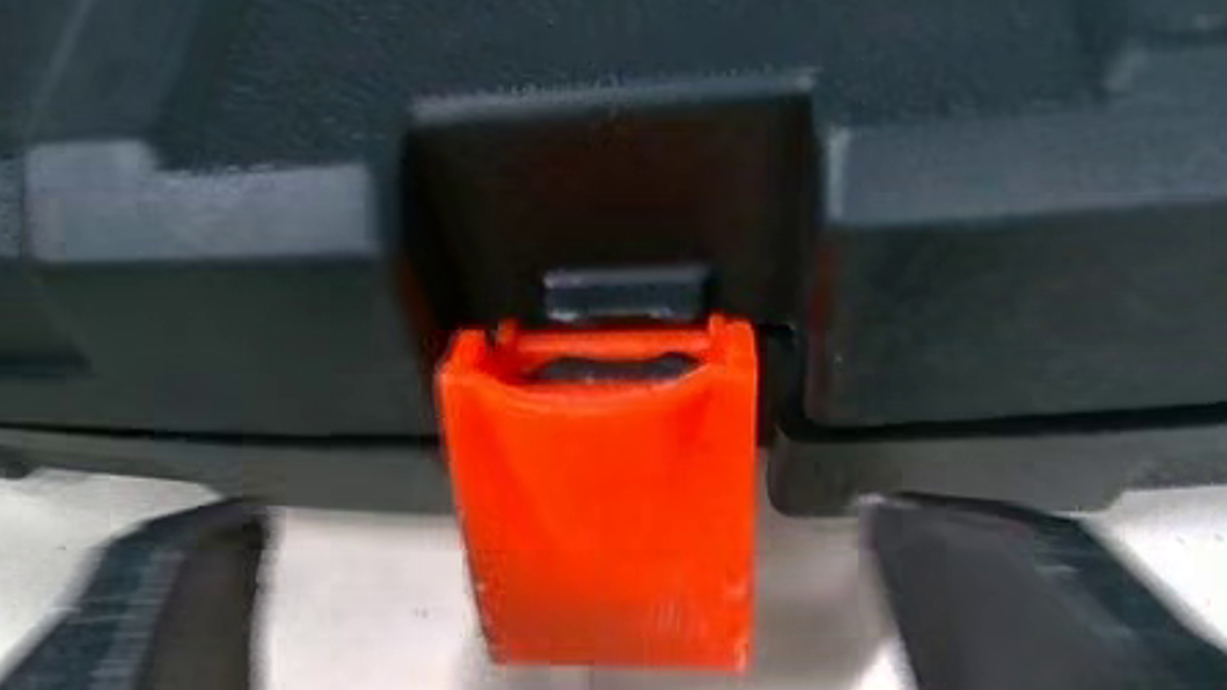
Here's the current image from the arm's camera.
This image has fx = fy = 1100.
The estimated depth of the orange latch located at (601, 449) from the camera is 9.3 centimetres.
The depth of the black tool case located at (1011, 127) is 8.6 centimetres.
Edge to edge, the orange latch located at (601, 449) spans 2.6 centimetres.
